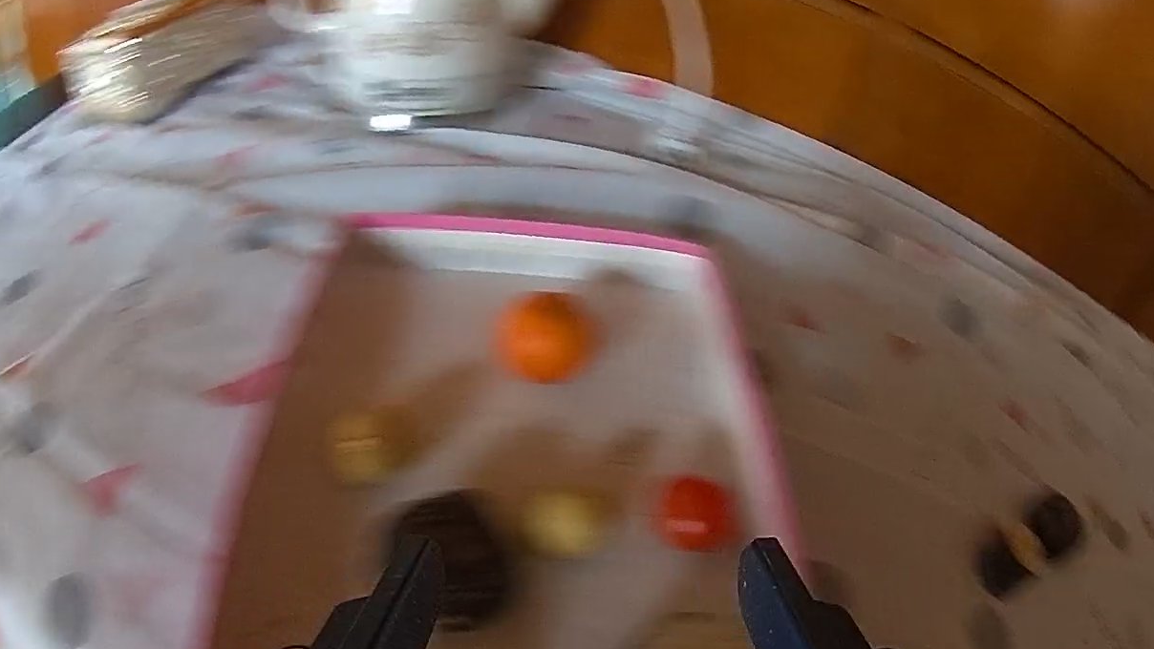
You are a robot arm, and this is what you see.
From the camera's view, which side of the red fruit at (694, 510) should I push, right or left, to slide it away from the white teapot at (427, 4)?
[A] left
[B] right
A
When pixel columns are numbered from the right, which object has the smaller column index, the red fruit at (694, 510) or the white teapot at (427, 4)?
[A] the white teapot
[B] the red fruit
B
